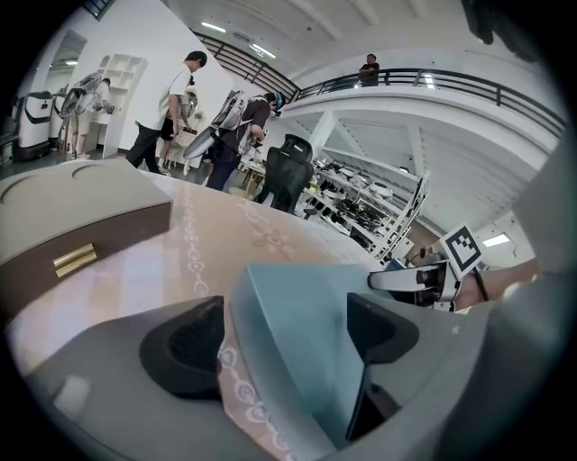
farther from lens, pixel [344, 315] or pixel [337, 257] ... pixel [337, 257]
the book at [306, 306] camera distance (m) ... 0.105
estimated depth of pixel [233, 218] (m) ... 0.277
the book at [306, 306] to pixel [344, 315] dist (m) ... 0.044
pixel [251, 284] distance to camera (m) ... 0.101
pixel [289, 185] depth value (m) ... 1.061
